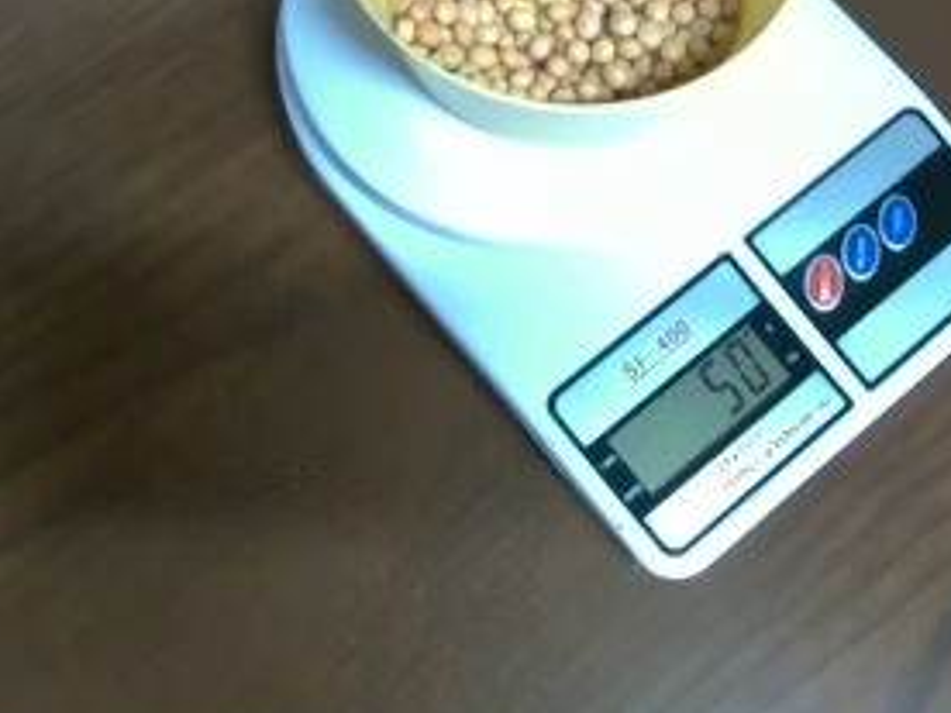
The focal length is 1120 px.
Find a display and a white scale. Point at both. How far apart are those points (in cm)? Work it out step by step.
Display: at (721, 394), depth: about 30.6 cm
White scale: at (704, 280), depth: about 30.9 cm
Difference in the image plane: about 3.2 cm
Depth difference = 30.9 - 30.6 = 0.3 cm
Distance = sqrt(difference in the image plane^2 + depth difference^2) = sqrt(3.2^2 + 0.3^2) = 3.2 cm
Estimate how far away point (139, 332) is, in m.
0.321
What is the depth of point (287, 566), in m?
0.306
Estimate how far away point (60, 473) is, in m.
0.310
